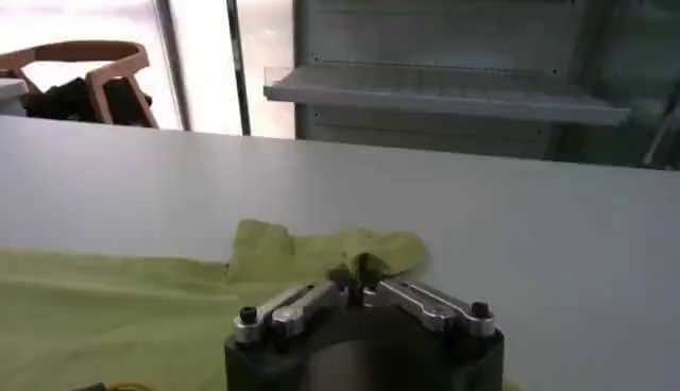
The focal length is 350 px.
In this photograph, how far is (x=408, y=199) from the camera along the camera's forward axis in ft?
1.040

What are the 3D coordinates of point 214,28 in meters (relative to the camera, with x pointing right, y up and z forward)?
(-0.569, 0.760, 1.526)

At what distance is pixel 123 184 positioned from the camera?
0.336 metres

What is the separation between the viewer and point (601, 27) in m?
0.984

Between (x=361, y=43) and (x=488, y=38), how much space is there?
41.4 cm

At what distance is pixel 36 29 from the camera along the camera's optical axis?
1751mm

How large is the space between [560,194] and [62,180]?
1.579 ft

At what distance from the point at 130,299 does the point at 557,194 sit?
1.164ft

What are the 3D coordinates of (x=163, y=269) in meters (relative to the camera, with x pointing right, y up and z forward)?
(-0.120, -0.044, 0.232)

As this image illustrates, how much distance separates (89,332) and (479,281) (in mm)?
232

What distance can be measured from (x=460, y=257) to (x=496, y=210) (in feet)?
0.263

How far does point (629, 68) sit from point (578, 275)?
2.953 ft

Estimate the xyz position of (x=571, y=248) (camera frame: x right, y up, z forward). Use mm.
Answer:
(167, -34, 257)

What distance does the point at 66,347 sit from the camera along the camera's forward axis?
0.182 metres

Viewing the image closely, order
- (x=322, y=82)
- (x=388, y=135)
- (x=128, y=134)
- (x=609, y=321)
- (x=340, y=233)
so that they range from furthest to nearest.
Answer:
1. (x=388, y=135)
2. (x=322, y=82)
3. (x=128, y=134)
4. (x=340, y=233)
5. (x=609, y=321)

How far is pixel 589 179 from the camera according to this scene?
1.171 ft

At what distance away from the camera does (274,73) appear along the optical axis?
5.025 ft

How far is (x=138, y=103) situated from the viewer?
4.781 feet

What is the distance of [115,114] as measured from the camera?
1.433 metres

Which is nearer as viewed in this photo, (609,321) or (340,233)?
(609,321)

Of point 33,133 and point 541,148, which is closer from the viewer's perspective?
point 33,133

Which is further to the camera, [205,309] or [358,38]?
[358,38]

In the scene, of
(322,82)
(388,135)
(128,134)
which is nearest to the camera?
(128,134)
